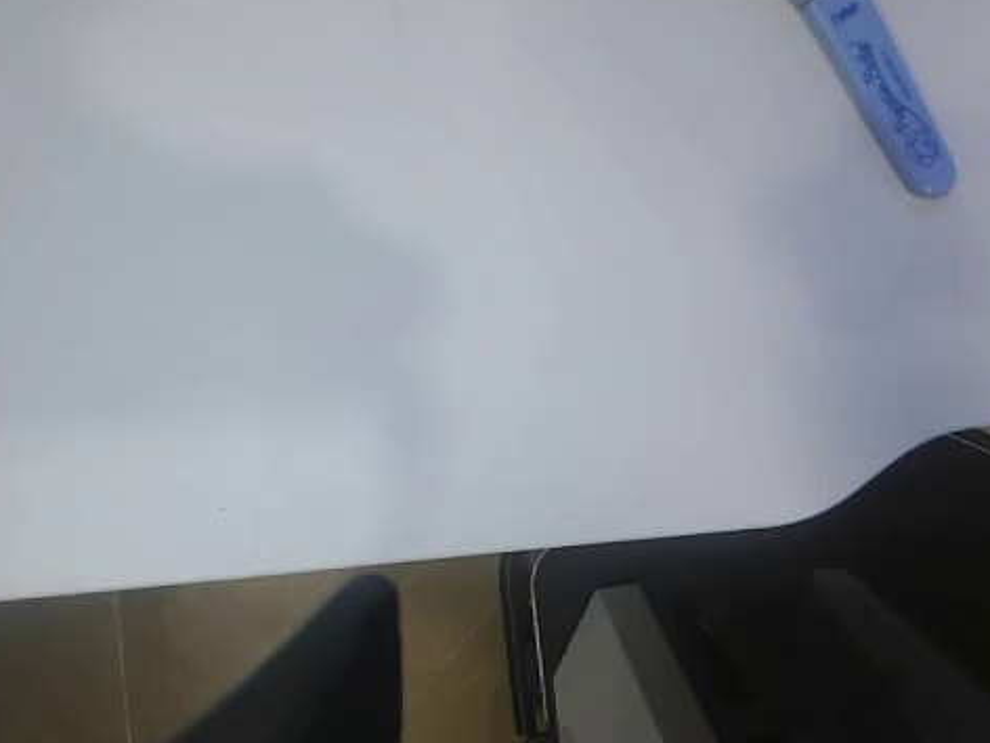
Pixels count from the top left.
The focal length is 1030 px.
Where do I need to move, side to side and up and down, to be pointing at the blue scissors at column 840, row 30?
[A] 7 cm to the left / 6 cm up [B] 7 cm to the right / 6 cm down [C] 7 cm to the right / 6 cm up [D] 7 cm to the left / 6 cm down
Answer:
[C] 7 cm to the right / 6 cm up
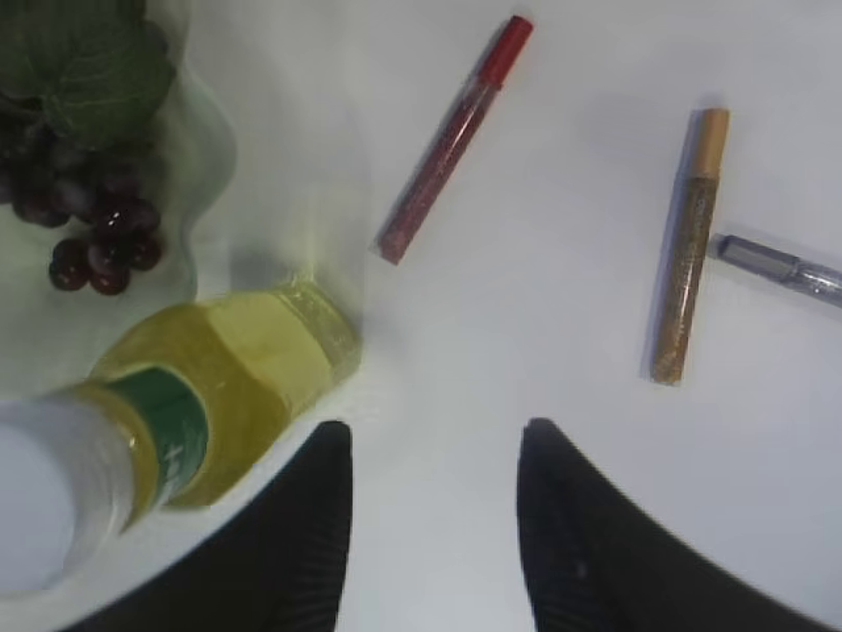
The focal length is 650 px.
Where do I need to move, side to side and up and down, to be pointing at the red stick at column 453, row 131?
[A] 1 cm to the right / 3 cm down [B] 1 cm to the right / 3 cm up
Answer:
[B] 1 cm to the right / 3 cm up
